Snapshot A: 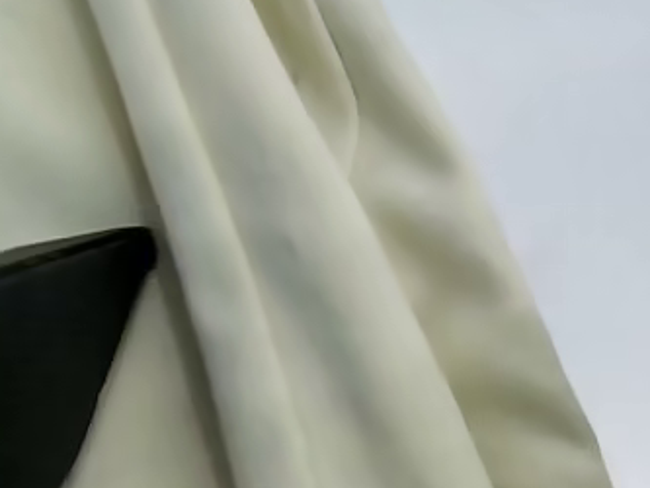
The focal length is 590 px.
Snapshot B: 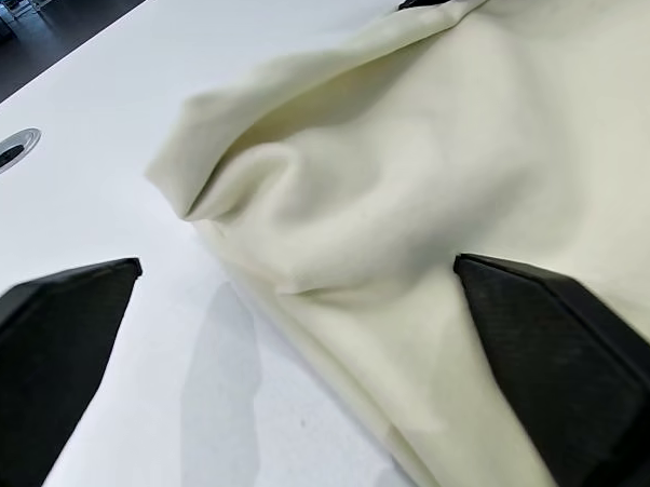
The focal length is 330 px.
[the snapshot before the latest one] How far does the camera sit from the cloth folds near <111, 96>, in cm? 11.1 centimetres from the camera.
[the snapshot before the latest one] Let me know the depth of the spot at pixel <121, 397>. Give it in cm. 9.3 centimetres or so.
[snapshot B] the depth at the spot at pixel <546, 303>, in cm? 6.3 centimetres from the camera.
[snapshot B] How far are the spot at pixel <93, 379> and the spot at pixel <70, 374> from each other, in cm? I get 0.9 centimetres.
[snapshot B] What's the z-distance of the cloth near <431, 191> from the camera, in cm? Depth: 9.7 centimetres.
